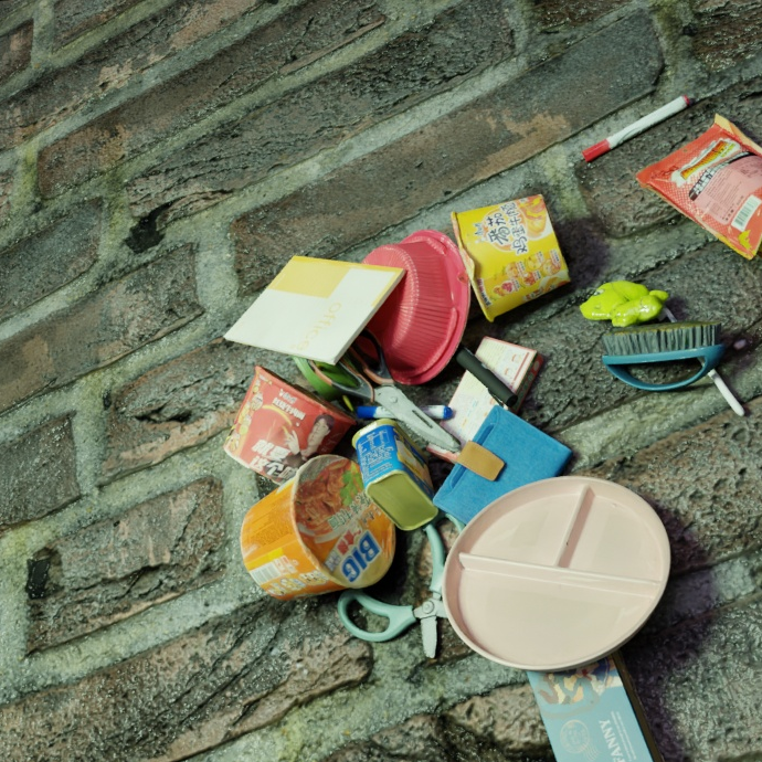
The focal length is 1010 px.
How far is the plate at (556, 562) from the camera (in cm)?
100.0
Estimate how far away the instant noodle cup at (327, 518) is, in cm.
112.2
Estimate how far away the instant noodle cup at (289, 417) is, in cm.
121.8
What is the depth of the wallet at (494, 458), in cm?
110.7
